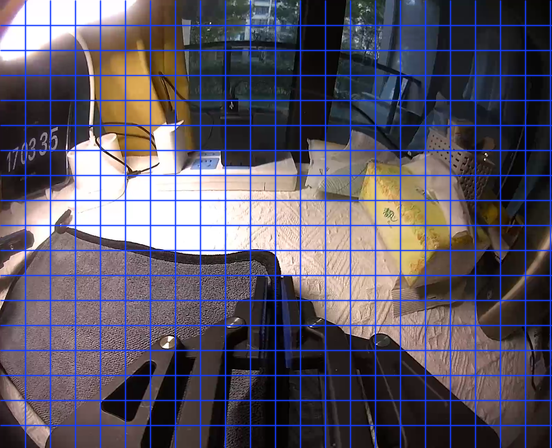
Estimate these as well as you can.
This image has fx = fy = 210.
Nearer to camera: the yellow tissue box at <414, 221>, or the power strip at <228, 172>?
the yellow tissue box
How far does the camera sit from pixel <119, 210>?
214 mm
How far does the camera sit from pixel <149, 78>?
189 mm
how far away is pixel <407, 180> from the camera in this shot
164 mm
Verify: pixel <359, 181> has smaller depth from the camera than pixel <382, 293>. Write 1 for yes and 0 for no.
0
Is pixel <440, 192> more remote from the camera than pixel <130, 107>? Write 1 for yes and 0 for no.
0
